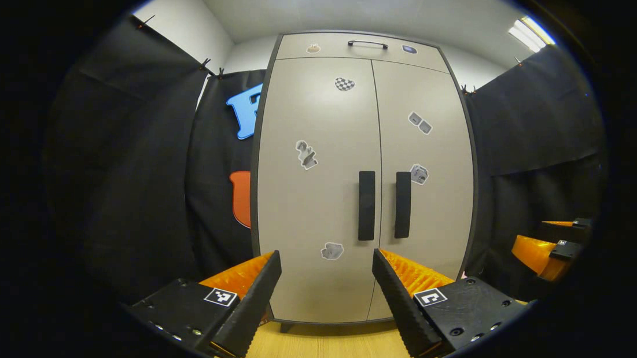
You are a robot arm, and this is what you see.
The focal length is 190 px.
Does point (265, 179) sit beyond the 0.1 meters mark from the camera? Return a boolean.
true
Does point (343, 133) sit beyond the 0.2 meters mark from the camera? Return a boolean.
true
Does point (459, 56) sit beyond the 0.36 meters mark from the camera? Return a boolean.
true
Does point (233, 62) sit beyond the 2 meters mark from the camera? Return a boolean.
false
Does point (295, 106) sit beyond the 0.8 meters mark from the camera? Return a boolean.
false
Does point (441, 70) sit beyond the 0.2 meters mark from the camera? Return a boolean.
true
